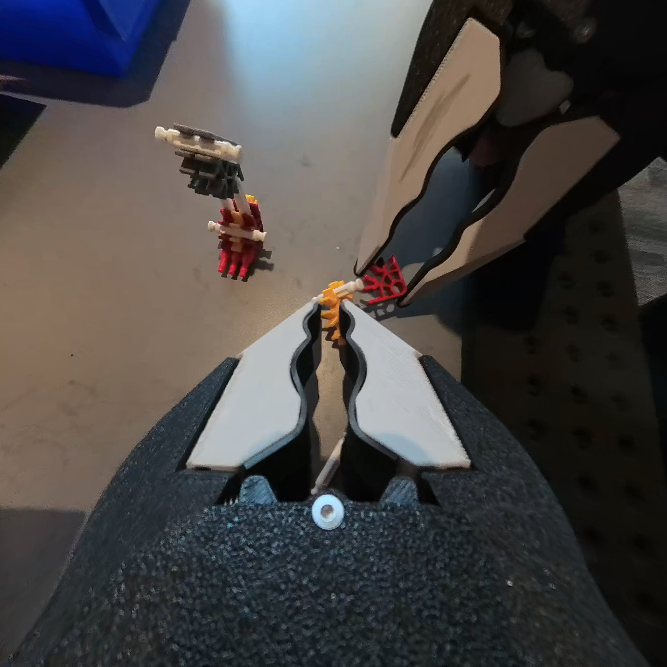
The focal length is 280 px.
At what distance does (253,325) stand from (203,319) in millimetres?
29

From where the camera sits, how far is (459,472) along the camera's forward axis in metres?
0.062

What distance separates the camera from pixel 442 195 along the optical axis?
19.6cm

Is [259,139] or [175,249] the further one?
[259,139]

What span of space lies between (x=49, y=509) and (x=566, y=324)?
0.274m

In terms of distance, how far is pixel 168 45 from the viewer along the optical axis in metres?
0.217

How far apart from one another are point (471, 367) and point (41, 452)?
22.3 cm

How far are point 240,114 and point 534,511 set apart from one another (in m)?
0.266

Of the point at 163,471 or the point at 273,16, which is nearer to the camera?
the point at 163,471

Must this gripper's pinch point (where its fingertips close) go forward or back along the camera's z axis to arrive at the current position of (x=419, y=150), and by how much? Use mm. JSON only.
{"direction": "back", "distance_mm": 34}

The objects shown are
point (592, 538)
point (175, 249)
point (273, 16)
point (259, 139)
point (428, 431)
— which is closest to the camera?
point (428, 431)

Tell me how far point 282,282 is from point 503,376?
13.2 centimetres

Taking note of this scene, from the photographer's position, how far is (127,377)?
0.489ft

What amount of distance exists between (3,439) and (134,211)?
139 mm

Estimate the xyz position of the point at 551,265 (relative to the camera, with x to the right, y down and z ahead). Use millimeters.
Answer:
(127, -40, 163)

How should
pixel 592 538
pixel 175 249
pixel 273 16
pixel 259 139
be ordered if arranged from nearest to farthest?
pixel 592 538 < pixel 175 249 < pixel 259 139 < pixel 273 16

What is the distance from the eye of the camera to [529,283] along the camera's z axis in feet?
0.519

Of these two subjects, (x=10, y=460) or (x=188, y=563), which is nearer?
(x=188, y=563)

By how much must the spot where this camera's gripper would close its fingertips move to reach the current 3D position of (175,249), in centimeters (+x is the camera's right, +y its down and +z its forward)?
(-9.7, -3.6, 1.9)

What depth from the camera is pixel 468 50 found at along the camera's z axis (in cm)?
10.0

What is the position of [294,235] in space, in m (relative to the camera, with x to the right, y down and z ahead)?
(-0.025, -0.063, 0.180)

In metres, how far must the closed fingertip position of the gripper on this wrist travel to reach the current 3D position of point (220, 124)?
0.164

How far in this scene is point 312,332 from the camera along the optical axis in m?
0.119

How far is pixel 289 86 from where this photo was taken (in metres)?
0.214

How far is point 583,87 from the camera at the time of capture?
0.333 feet

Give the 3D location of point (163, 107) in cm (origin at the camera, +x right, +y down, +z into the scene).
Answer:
(-12.1, -16.1, 20.0)

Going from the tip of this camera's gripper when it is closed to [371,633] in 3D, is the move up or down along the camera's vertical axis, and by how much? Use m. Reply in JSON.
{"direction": "down", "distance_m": 0.057}
